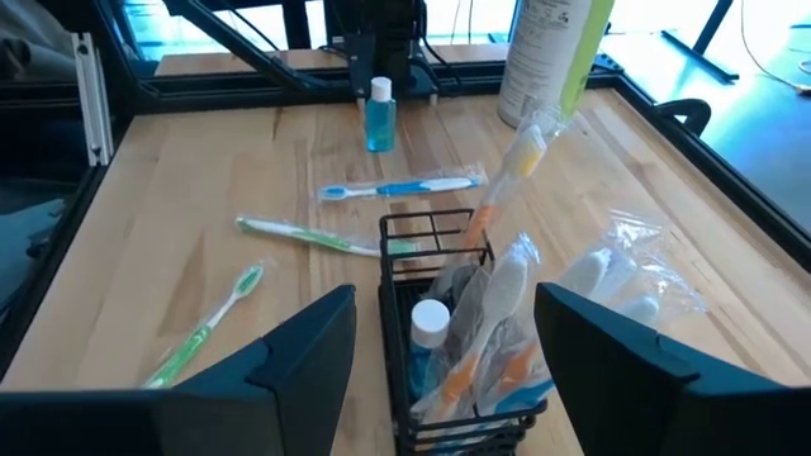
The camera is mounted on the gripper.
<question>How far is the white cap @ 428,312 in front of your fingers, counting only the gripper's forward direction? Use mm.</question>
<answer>I'd say 117 millimetres.</answer>
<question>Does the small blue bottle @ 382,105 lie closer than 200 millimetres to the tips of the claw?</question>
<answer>No.</answer>
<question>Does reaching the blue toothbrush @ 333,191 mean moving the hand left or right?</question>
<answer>Left, as far as I can tell.</answer>
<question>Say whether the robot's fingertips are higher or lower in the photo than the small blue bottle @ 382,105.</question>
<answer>In the photo, the robot's fingertips appear lower than the small blue bottle @ 382,105.</answer>
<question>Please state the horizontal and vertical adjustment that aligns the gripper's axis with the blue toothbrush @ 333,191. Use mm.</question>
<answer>It's 99 millimetres to the left and 66 millimetres down in the gripper's frame.</answer>
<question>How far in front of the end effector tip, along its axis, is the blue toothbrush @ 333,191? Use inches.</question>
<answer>Approx. 13 inches.</answer>
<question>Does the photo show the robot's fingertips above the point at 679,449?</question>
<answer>Yes.</answer>
